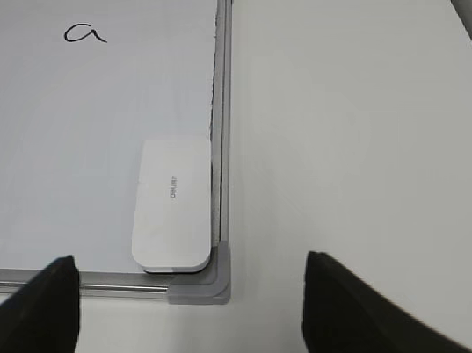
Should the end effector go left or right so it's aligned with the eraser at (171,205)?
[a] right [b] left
[b]
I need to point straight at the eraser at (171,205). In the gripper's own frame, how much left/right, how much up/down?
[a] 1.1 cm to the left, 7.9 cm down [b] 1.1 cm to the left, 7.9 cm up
[a]
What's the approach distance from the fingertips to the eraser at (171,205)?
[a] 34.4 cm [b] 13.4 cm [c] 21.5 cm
[c]
